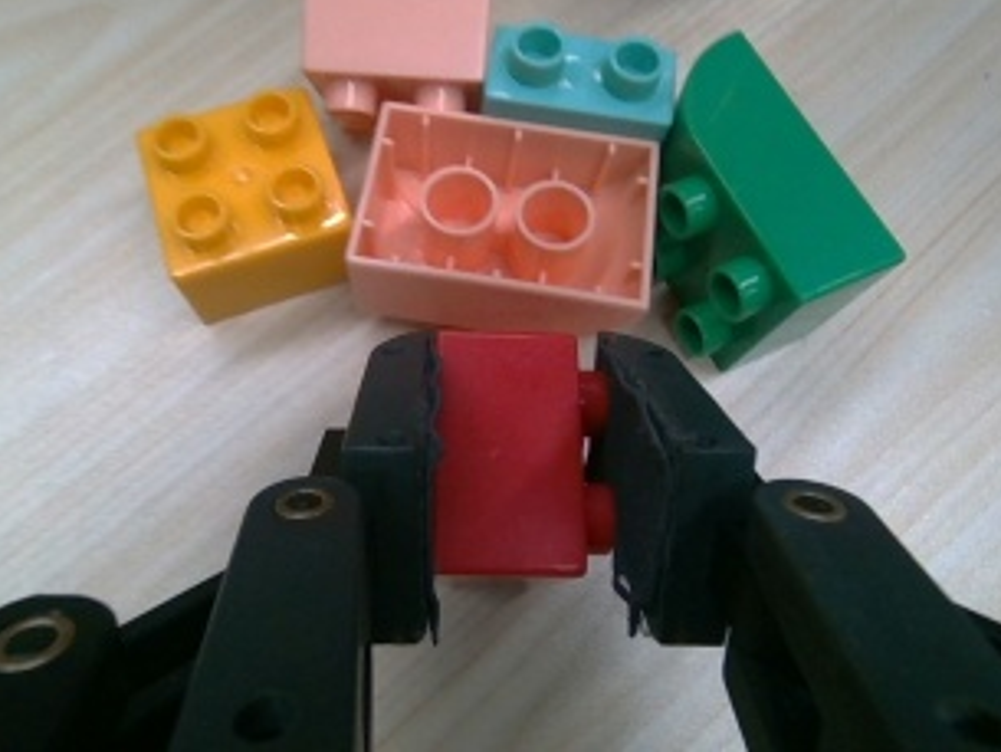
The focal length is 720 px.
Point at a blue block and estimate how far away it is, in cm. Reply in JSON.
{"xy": [585, 83], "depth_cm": 12.0}
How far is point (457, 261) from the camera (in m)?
0.122
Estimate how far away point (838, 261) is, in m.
0.106
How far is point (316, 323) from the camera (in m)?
0.135
